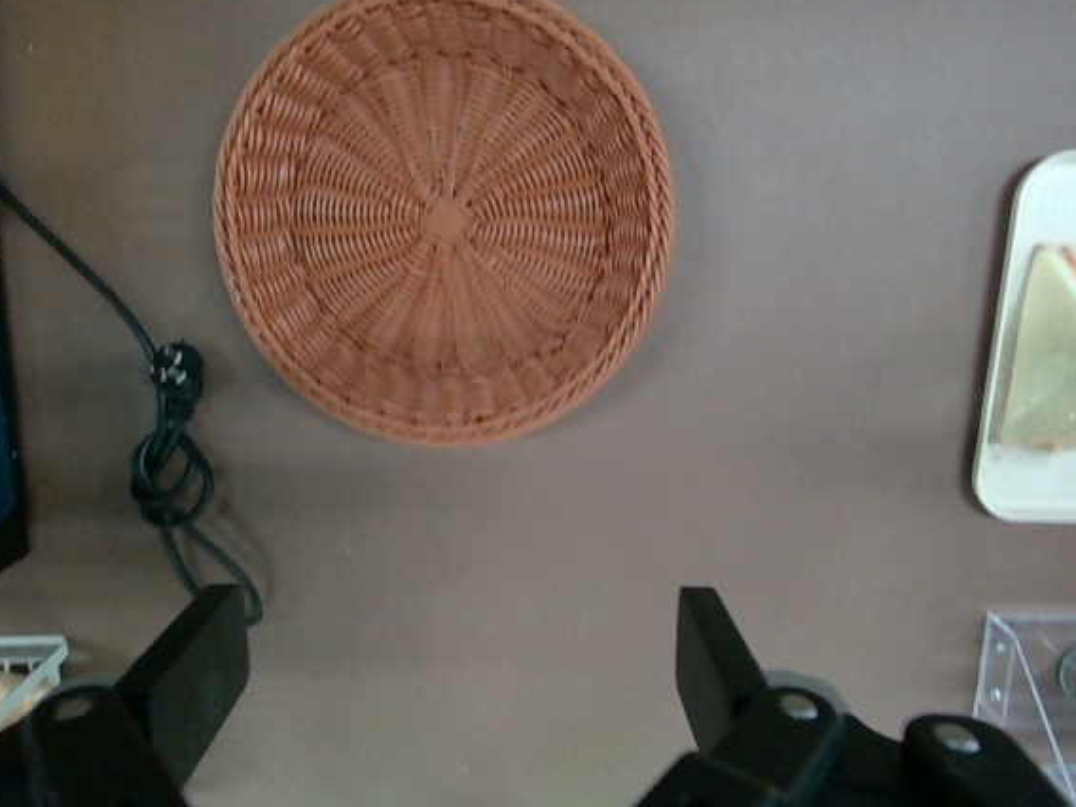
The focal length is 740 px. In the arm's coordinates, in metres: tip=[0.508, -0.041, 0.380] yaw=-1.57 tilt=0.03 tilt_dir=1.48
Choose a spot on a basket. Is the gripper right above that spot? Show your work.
Basket: at (446, 213)
Spot straight below the gripper: (518, 353)
Offset right in the image ≈ -0.048 m
Offset up in the image ≈ 0.097 m
Image right, in the arm's axes = (cos(yaw), sin(yaw)) = (cos(-1.57), sin(-1.57)) = (0.001, -1.000)
Image up, in the arm's axes = (-sin(yaw), cos(yaw)) = (1.000, 0.001)
Move = offset right * image right + offset up * image up = -0.048 * (0.001, -1.000) + 0.097 * (1.000, 0.001) = (0.097, 0.048) m
New position = tip + move = (0.508, -0.041) + (0.097, 0.048) = (0.605, 0.007) m
Distance to move = sqrt(0.097^2 + 0.048^2) = 0.108 m
Lined up (within 0.02 m)? 0.108 >= 0.02, so no
